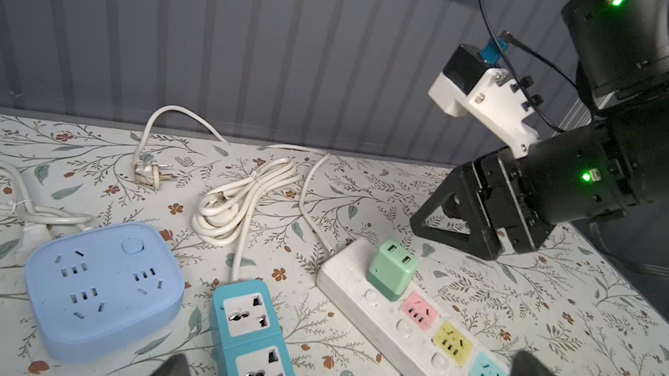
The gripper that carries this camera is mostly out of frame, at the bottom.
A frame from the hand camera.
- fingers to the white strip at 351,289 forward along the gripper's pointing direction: 20.7 cm.
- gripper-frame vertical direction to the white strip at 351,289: Down.
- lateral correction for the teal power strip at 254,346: Left.
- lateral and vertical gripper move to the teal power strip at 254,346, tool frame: Left by 7.5 cm, down by 15.1 cm.
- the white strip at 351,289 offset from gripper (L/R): Right by 0.5 cm.
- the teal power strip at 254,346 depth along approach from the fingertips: 12.9 cm.
